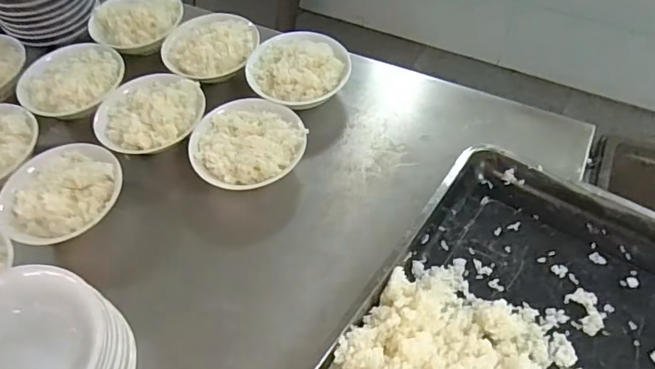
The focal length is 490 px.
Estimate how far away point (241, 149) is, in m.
0.73
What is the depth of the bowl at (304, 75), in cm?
83.4
